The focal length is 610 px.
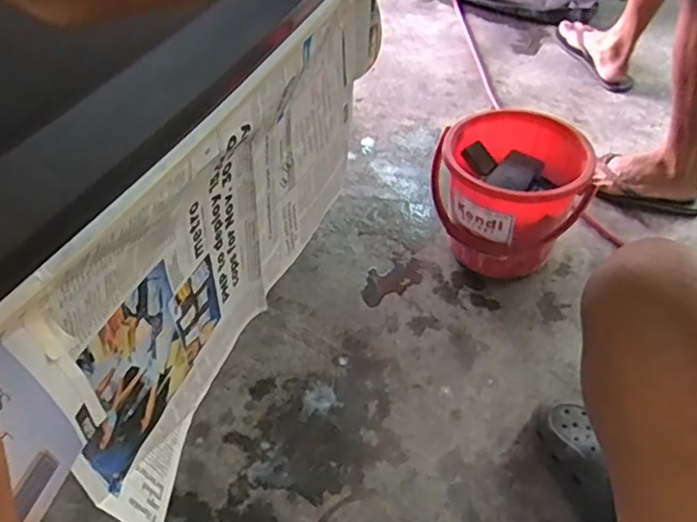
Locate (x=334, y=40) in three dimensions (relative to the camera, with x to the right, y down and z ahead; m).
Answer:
(-0.016, -0.246, 0.680)

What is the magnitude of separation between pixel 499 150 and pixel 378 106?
51.4cm

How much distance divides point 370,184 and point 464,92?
0.47 meters

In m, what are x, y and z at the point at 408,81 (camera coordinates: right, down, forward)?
(0.161, -0.486, 1.645)

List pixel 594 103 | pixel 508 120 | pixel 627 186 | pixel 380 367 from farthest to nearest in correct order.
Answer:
pixel 594 103
pixel 627 186
pixel 508 120
pixel 380 367

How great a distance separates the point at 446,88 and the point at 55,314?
1418mm

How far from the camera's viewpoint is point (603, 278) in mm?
493

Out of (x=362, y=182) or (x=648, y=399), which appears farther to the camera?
(x=362, y=182)

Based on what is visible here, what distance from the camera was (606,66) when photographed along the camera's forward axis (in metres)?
1.58

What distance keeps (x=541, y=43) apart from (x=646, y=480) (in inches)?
61.45

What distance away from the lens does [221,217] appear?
1.767 ft

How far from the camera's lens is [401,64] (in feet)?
5.74

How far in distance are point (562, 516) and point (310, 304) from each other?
524mm

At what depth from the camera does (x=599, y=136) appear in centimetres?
142.9

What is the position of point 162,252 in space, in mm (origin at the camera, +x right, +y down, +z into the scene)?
(-142, -6, 468)

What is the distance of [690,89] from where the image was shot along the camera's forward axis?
3.455ft

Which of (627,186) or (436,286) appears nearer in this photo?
(436,286)

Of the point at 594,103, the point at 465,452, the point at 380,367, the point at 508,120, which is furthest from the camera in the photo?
the point at 594,103

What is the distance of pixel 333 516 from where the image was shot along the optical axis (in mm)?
834

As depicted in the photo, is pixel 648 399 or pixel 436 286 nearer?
pixel 648 399

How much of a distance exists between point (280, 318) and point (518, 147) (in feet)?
1.76

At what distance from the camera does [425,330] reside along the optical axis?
1.04 metres

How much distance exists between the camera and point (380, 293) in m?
1.11
